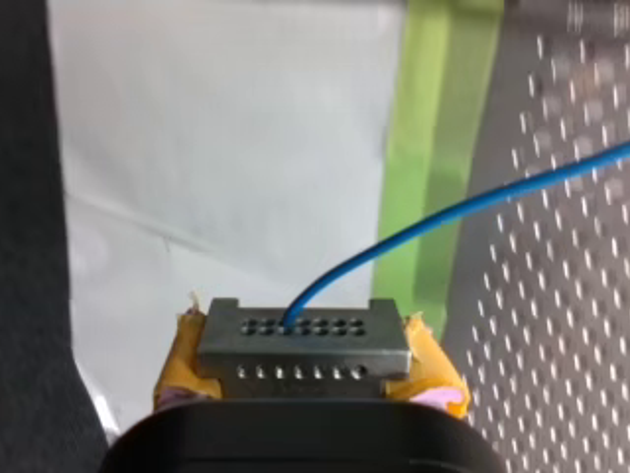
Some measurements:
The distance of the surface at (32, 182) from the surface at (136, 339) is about 17.0cm.
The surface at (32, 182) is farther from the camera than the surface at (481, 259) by 13.0cm.
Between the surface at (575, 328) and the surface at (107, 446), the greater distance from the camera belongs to the surface at (107, 446).
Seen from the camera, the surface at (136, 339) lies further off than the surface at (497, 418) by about 15.4cm.
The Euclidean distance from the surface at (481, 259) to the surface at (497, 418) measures 11.8cm.
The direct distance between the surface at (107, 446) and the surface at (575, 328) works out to 53.2cm.
